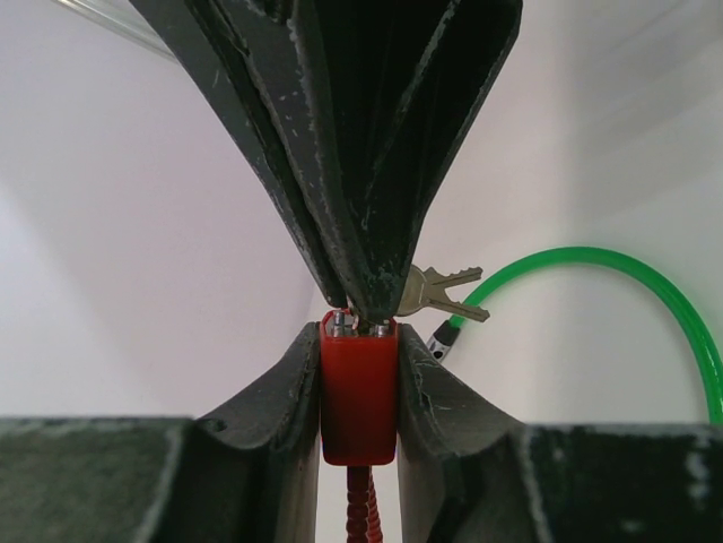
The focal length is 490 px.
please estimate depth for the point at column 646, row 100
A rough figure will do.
About 38 centimetres from the camera.
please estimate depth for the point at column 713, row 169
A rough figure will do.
About 31 centimetres from the camera.
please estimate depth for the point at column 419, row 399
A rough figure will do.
About 9 centimetres from the camera.
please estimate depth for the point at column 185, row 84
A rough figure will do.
About 87 centimetres from the camera.
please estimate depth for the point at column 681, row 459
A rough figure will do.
About 3 centimetres from the camera.
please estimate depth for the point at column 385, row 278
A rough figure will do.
About 11 centimetres from the camera.
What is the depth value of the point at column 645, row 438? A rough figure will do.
Somewhere near 3 centimetres.
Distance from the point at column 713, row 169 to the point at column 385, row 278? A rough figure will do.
roughly 31 centimetres
